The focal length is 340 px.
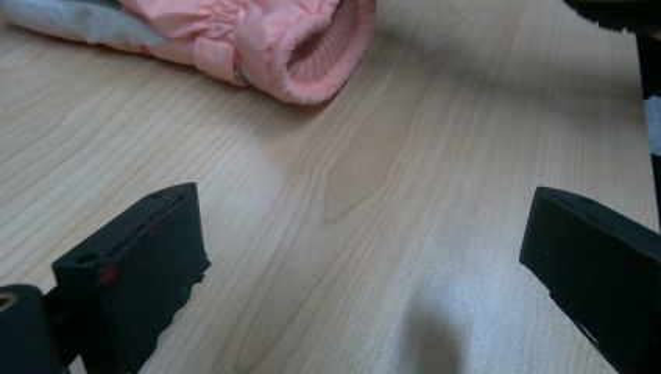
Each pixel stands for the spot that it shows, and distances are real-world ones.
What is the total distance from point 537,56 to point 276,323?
0.749 ft

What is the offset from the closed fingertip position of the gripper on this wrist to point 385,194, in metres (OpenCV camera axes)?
(0.014, -0.005, 0.029)

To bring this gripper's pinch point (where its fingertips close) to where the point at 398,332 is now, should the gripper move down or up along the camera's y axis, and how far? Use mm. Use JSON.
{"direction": "down", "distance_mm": 40}

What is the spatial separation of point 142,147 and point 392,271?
118 mm

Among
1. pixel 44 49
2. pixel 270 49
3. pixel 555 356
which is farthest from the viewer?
pixel 44 49

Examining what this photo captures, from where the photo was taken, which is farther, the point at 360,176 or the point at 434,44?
the point at 434,44

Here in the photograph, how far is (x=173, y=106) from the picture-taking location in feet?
0.538

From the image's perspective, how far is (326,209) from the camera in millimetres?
136

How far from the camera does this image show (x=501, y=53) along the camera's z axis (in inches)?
8.57

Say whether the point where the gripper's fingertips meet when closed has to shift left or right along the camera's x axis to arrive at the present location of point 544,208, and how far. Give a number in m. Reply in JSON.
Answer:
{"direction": "right", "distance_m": 0.042}

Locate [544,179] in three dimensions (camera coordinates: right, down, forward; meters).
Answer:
(0.099, -0.003, 0.155)

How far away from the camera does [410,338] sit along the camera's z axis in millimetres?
109

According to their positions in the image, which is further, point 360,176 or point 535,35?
point 535,35

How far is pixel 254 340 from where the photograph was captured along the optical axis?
0.105m

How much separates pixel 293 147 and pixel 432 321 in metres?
0.091

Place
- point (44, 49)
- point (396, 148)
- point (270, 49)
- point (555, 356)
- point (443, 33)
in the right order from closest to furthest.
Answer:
point (555, 356)
point (270, 49)
point (396, 148)
point (44, 49)
point (443, 33)

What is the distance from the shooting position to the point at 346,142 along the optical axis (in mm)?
159

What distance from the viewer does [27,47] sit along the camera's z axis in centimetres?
18.1

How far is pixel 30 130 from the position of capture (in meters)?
0.148

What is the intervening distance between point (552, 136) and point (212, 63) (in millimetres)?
174

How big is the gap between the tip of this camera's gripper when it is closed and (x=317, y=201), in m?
0.028

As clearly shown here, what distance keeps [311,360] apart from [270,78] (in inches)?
4.33

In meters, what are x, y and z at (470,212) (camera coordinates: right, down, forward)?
(0.058, 0.011, 0.141)

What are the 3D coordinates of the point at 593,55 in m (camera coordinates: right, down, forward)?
(0.177, -0.089, 0.226)

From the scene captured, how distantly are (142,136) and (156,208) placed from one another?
0.095 metres

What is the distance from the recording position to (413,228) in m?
0.134

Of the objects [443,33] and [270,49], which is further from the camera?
[443,33]
